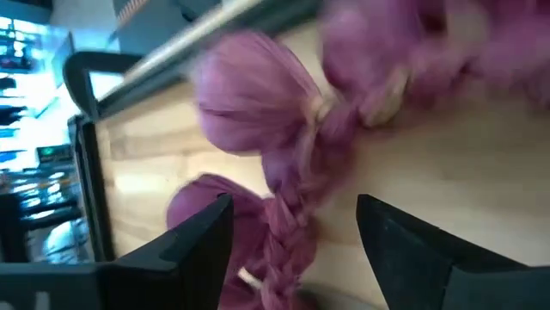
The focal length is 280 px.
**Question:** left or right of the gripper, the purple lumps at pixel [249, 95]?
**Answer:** Left.

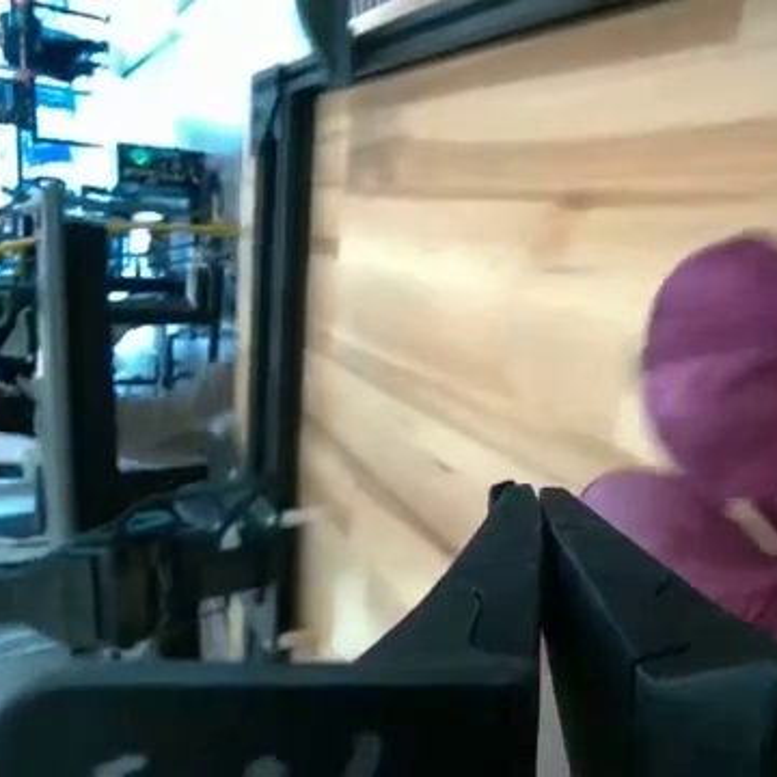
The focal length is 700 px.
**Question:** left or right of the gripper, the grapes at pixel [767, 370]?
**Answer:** Right.

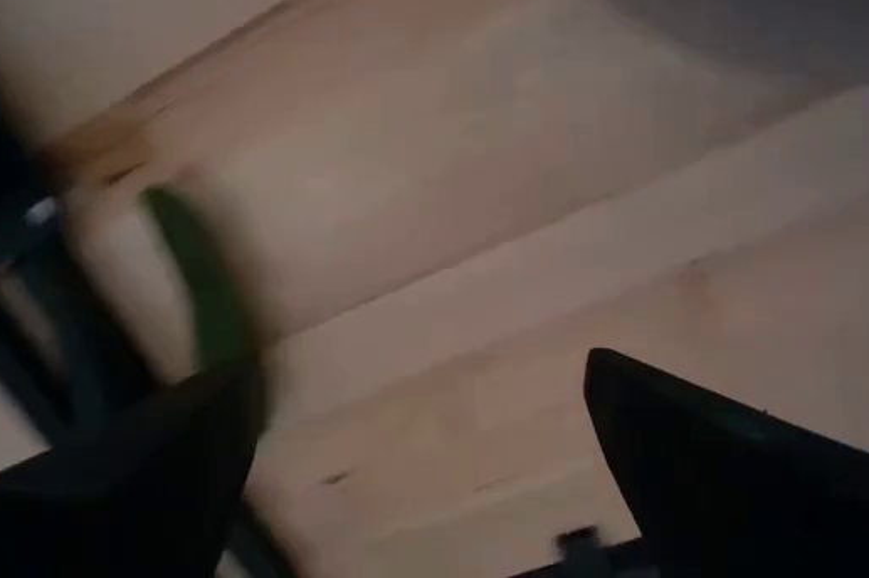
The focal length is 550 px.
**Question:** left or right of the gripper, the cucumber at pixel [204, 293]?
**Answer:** Left.

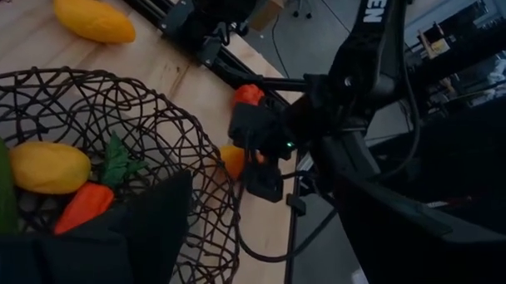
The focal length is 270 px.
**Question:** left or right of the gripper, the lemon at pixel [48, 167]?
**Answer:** Left.

